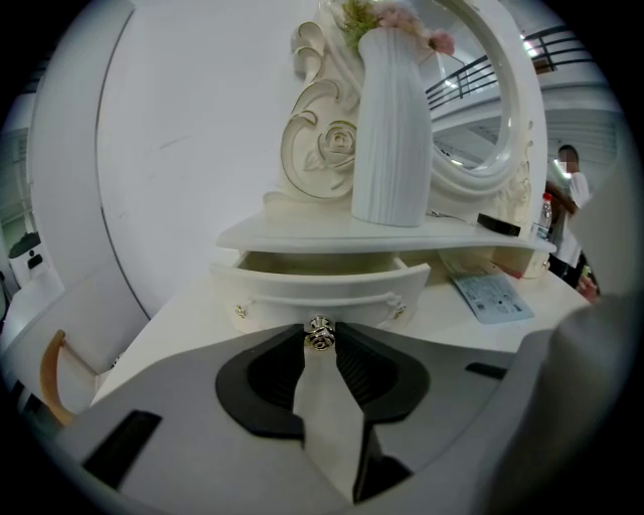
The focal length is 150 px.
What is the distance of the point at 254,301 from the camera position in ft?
0.338

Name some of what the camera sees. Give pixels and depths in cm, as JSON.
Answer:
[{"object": "small drawer", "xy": [302, 292], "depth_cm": 9.8}]

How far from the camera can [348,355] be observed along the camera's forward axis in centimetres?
8.5

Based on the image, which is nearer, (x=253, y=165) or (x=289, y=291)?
(x=289, y=291)

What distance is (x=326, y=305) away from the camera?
100 mm

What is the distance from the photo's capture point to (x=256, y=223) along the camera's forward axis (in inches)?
5.95

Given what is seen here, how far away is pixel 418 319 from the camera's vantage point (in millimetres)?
144

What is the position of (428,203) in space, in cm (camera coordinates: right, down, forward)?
(18.6, -9.1, 22.7)

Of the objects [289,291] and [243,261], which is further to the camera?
[243,261]

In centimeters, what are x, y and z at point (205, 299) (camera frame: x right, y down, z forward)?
(-15.5, 5.9, 17.0)

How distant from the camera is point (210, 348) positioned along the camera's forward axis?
0.066 m

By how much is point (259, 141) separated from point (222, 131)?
7.3 centimetres

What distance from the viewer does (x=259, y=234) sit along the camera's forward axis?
0.121 metres

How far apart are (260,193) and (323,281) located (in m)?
0.197

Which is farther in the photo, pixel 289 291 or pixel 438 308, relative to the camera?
pixel 438 308

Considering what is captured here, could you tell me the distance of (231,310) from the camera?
0.114m

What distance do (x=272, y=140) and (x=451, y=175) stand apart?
29.5 cm

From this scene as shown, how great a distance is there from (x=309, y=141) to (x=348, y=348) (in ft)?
0.781
